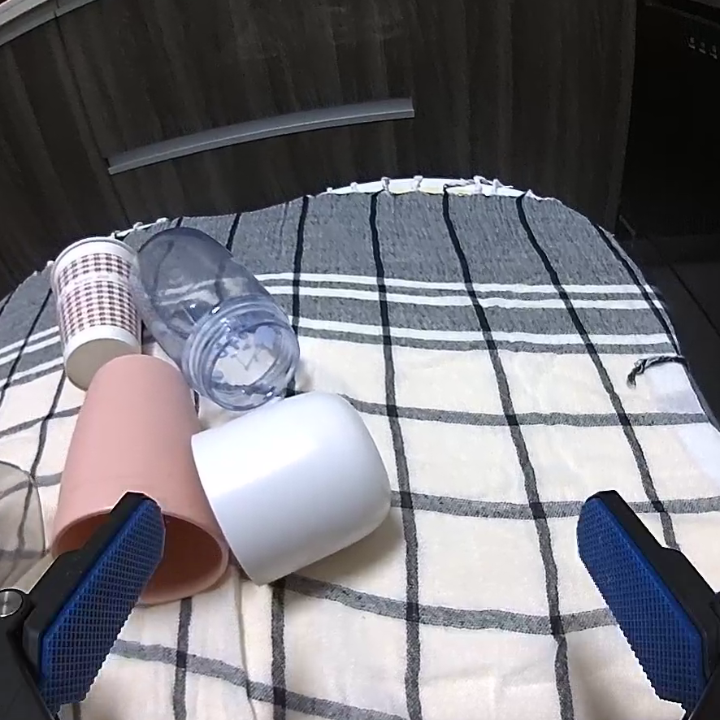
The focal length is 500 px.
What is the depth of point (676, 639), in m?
0.062
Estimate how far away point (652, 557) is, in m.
0.079
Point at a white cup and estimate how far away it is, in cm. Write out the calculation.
Pixel: (292, 474)
Endpoints: (215, 516), (375, 446)
Size in the image = sqrt((375 - 215)**2 + (516 - 446)**2) = 175 px
Actual size ~ 6.4 cm
Depth = focal length * actual size / size in the image = 500 * 6.4 / 175 = 18.3 cm
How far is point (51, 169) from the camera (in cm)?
82.6
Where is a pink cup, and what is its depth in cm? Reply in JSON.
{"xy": [134, 431], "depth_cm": 19.0}
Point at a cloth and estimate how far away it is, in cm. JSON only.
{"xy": [441, 683], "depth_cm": 16.3}
